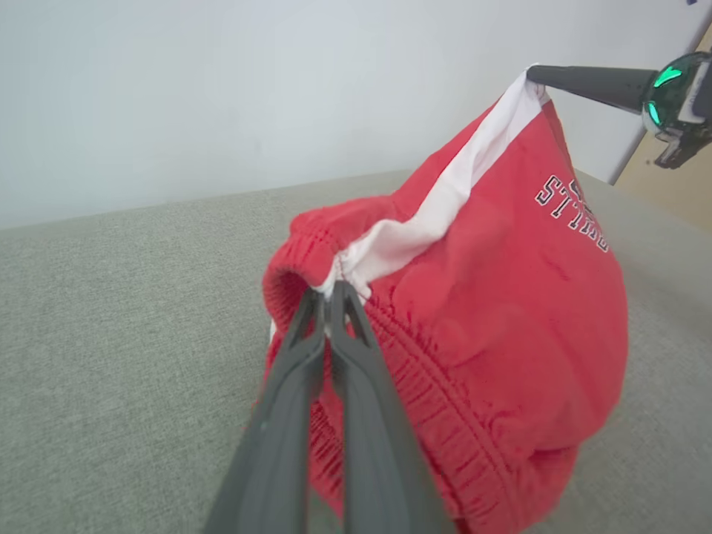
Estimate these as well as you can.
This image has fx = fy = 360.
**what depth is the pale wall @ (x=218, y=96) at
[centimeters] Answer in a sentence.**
Its depth is about 42.0 cm.

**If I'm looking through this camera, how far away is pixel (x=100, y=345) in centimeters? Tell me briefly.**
Somewhere near 18.0 cm.

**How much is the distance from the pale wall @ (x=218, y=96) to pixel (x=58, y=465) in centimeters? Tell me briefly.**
Best guess: 40.8 cm.

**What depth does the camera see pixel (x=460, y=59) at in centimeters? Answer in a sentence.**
I'd say 60.3 cm.

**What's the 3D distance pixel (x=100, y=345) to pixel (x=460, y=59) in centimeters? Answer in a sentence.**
It's about 64.3 cm.

